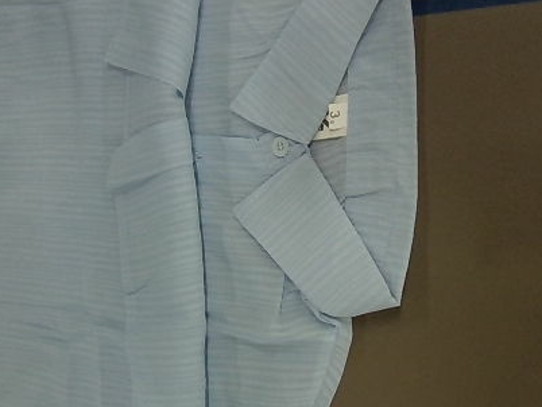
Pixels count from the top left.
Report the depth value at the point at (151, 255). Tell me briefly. It's 0.43 m away.
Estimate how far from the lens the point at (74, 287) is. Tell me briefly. It's roughly 0.46 m from the lens.
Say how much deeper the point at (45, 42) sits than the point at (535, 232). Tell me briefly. Around 0.16 m deeper.
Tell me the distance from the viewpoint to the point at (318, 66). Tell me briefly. 0.38 m, roughly.
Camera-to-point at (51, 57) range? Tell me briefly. Looks like 0.48 m.
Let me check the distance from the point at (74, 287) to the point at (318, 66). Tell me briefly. ~0.24 m
